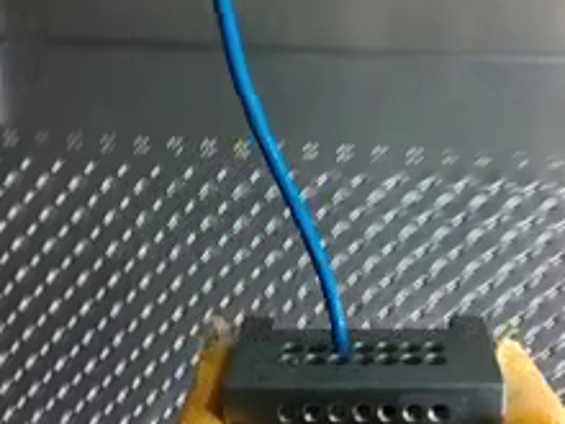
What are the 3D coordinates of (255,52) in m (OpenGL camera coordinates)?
(-0.015, 0.088, -0.440)

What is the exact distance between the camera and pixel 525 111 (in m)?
0.420

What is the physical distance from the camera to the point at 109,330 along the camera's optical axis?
50.5 centimetres

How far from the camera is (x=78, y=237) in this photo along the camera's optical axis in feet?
1.611

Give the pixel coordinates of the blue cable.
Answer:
[270, 150]

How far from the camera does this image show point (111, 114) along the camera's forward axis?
0.465 metres

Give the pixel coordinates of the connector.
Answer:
[363, 376]

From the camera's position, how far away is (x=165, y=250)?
1.583 ft

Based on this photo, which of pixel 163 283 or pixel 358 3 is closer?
pixel 358 3

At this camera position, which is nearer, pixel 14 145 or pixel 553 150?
pixel 553 150

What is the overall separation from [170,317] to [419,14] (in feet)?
0.781

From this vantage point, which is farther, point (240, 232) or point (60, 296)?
point (60, 296)

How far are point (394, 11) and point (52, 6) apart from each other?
0.191 meters

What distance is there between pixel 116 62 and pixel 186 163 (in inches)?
2.64

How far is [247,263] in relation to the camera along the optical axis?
0.475 meters

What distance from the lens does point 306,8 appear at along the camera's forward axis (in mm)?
428

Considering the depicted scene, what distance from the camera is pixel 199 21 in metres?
0.441

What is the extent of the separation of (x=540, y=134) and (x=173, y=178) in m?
0.214

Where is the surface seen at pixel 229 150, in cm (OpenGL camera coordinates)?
(-3.0, 3.6, -45.8)
